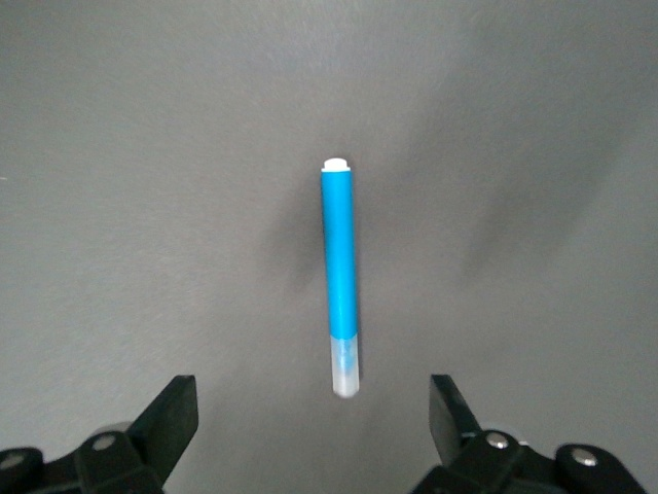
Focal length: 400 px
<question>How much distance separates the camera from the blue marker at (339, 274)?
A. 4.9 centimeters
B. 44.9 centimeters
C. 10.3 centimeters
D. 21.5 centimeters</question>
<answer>D.</answer>
